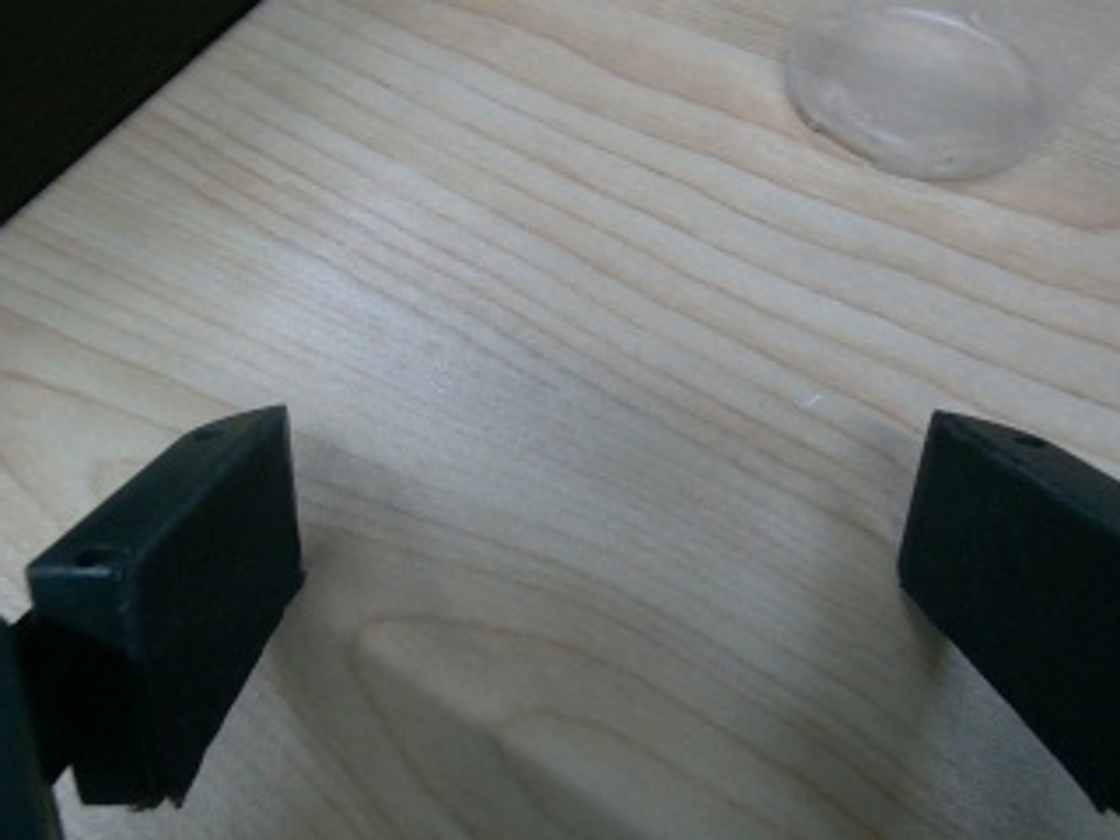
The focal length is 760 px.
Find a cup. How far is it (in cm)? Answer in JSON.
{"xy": [939, 82], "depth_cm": 14.4}
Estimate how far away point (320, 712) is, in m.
0.092
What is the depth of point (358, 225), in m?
0.128
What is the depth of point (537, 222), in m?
0.128
